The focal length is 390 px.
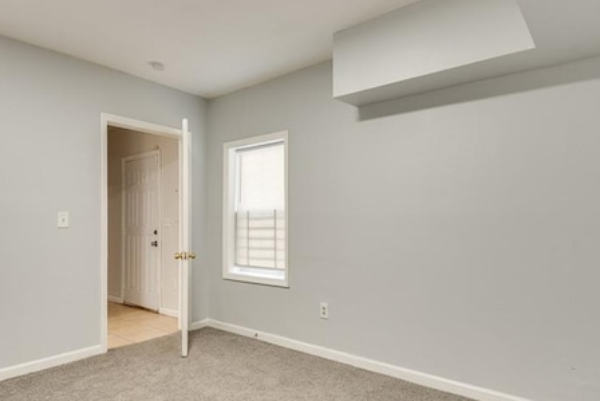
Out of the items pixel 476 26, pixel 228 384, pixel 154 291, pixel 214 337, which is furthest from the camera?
pixel 154 291

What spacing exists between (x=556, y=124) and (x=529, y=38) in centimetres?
56

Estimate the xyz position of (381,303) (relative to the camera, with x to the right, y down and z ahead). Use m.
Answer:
(0.63, 0.81, 3.05)

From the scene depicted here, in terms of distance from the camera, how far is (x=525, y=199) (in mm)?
2473

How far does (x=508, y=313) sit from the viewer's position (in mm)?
2493

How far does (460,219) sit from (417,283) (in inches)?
21.9

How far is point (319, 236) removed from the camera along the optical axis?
3445mm

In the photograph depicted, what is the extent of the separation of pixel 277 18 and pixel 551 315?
101 inches

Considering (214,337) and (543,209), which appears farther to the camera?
(214,337)

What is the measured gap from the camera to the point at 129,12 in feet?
8.60

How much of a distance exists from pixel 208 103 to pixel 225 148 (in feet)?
2.06

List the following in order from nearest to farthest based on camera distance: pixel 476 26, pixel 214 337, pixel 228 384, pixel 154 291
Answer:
pixel 476 26 → pixel 228 384 → pixel 214 337 → pixel 154 291

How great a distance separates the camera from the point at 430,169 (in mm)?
2860

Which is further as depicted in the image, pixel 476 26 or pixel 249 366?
pixel 249 366

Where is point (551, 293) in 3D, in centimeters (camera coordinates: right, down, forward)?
(149, 55, 236)

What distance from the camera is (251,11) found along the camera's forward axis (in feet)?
8.66

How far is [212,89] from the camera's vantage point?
4.15 metres

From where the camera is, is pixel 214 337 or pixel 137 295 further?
pixel 137 295

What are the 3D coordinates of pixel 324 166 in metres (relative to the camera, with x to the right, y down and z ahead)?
(0.21, -0.29, 3.44)

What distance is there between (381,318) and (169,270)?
2971 millimetres

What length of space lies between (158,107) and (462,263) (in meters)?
3.14

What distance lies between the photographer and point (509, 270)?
8.21 ft

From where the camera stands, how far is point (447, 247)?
2.75m
